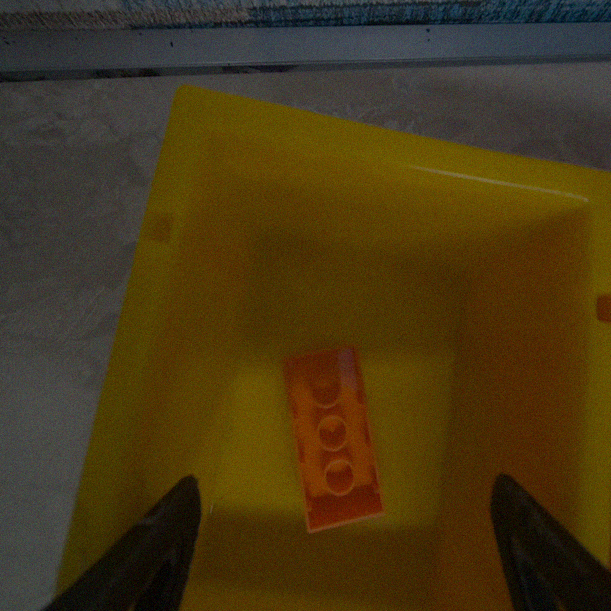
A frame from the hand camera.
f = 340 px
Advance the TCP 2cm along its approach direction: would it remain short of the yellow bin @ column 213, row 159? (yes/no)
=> yes
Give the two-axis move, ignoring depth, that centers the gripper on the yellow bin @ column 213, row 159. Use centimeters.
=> left: 3.4, then up: 7.7
